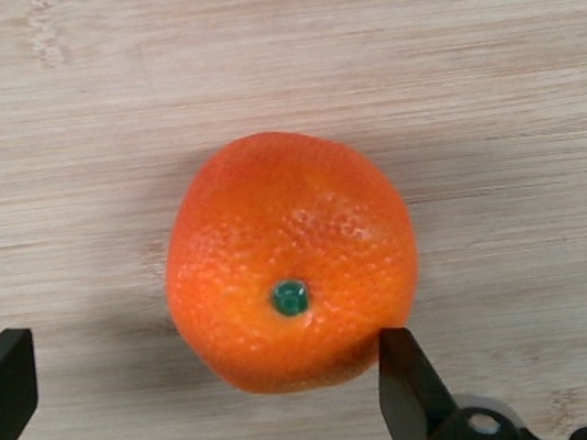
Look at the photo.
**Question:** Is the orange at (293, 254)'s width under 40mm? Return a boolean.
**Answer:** false

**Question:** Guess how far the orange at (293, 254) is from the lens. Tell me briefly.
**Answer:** 141mm, roughly.

